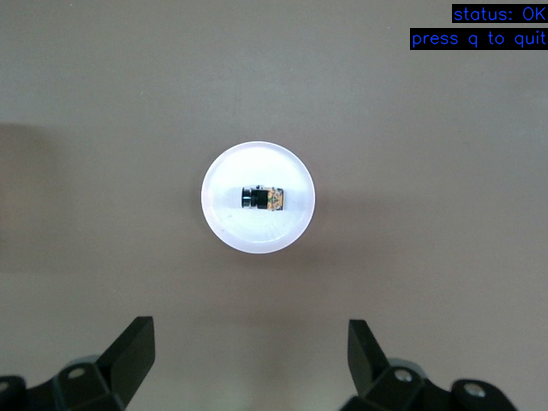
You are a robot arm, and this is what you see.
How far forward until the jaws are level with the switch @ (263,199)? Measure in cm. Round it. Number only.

37

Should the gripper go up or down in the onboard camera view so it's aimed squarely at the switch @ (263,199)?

up

